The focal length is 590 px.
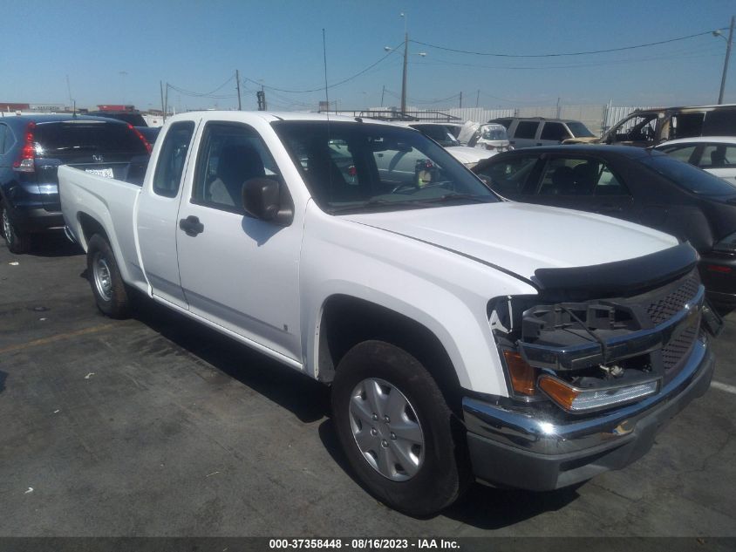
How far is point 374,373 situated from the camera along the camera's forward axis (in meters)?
2.86

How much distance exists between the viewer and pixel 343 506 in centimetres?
301

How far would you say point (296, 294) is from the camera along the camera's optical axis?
10.7 ft

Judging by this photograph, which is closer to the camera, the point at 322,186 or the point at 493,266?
the point at 493,266

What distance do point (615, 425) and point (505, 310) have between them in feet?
2.12

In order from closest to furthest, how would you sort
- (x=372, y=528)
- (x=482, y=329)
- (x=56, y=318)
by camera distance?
(x=482, y=329) → (x=372, y=528) → (x=56, y=318)

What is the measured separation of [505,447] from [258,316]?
5.92 ft

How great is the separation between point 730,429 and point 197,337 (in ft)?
13.8

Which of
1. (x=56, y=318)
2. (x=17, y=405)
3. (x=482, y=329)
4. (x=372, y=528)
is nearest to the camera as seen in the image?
(x=482, y=329)

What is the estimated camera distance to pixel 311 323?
3.18 m

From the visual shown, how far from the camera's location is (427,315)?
2.54m

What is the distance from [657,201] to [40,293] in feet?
21.6

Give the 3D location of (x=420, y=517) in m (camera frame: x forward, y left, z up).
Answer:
(2.89, -0.26, -1.18)

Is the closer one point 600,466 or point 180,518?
point 600,466

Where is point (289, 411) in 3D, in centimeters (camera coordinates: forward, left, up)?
(404, 54, -92)

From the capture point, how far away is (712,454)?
3.51 m

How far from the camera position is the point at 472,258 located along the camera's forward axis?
101 inches

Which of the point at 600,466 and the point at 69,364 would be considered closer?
the point at 600,466

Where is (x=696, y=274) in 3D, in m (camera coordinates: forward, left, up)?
(3.18, -1.77, 0.01)

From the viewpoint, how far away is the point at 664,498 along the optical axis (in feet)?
10.2

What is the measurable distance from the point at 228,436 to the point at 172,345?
1.75 m

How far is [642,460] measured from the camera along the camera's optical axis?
3.45 meters

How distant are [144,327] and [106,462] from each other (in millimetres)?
2401
